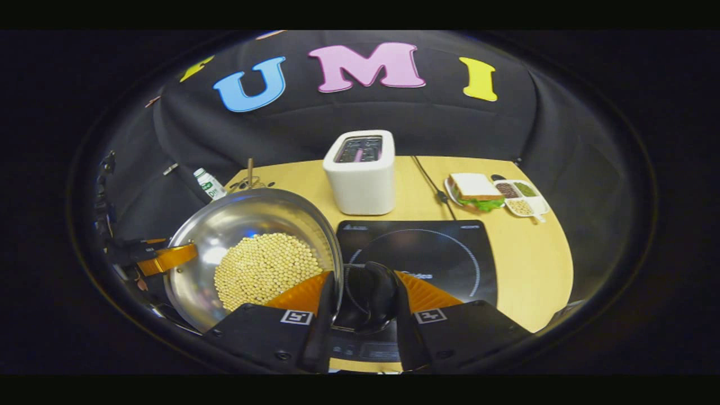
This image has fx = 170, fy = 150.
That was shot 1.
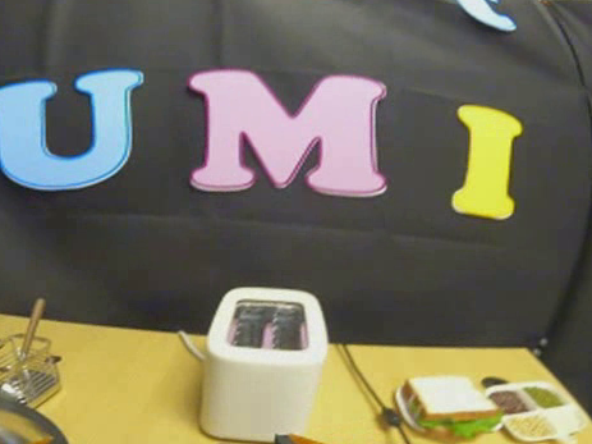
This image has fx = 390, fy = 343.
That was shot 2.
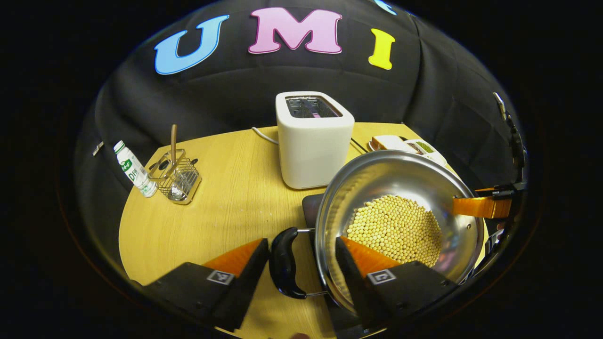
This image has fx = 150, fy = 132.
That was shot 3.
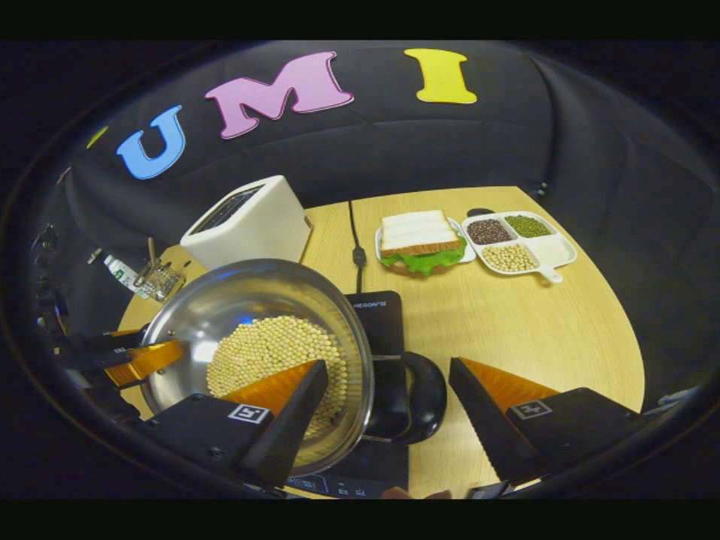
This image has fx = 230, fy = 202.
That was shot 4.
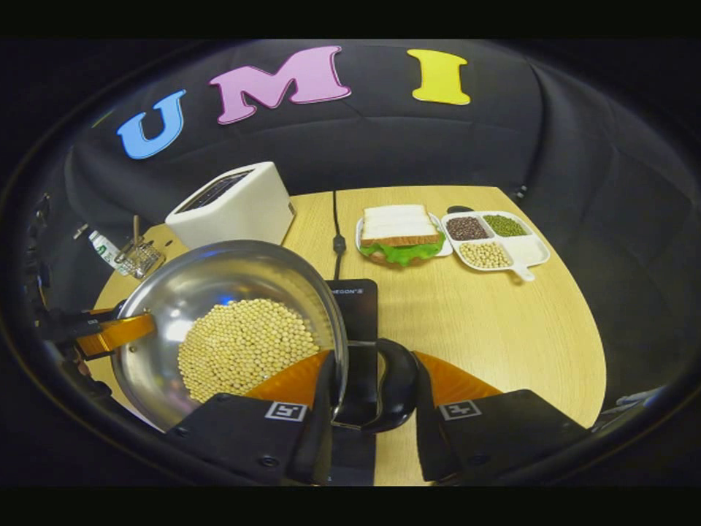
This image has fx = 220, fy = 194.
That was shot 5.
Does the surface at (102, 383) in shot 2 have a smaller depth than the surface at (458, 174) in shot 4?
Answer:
Yep.
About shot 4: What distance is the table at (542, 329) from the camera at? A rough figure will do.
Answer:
7 inches.
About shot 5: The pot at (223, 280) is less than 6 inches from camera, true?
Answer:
Nope.
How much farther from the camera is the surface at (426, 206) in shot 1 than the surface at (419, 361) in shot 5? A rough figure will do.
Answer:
10 inches.
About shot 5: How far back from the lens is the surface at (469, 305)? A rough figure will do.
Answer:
9 inches.
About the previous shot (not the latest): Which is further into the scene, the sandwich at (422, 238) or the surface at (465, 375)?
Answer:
The sandwich at (422, 238).
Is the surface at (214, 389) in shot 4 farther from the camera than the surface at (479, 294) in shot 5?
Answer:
Nope.
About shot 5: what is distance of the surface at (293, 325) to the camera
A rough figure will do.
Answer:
8 inches.
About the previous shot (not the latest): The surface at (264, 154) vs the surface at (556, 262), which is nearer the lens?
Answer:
The surface at (556, 262).
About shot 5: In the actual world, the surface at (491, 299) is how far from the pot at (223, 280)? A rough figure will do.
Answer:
13 inches.
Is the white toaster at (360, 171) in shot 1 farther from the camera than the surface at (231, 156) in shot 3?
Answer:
Nope.
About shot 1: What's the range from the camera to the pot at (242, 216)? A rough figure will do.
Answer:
8 inches.
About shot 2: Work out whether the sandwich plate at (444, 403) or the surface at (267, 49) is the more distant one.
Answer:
The surface at (267, 49).
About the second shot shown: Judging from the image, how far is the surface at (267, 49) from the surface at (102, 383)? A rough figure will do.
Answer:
28 inches.
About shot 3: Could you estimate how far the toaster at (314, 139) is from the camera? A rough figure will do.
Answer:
8 inches.
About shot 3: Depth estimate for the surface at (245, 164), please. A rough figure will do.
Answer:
13 inches.
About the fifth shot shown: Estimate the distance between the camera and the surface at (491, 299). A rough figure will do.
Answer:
9 inches.
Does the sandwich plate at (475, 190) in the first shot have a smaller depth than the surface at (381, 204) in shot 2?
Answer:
Yep.
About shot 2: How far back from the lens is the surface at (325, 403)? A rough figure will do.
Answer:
18 inches.
